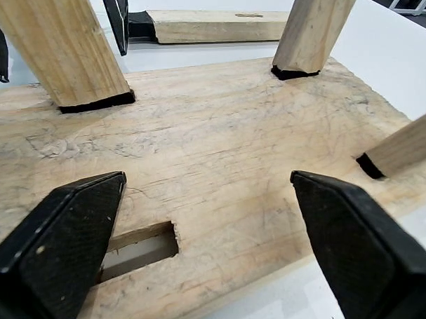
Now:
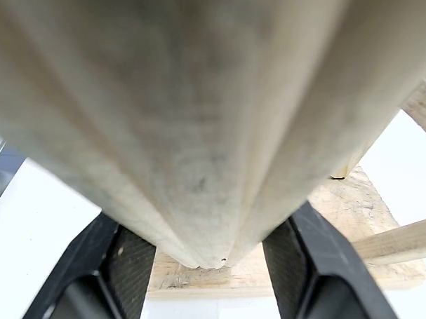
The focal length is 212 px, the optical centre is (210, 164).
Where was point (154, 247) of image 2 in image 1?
on the gripper
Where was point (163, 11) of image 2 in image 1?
out of view
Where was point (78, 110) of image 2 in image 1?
out of view
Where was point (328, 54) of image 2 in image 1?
out of view
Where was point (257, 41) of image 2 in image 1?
out of view
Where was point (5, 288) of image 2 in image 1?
out of view
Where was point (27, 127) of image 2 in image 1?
out of view
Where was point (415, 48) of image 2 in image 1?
out of view
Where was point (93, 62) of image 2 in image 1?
out of view
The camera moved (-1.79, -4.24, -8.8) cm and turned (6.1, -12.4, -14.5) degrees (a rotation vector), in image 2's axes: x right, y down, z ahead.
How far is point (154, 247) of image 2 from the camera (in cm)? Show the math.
Same point in image 1: it moves with the camera, so can't triangulate
Estimated depth ~ 8.4 cm
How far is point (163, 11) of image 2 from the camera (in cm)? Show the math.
Same point in image 1: out of view, so can't triangulate
Estimated depth ~ 2.7 cm
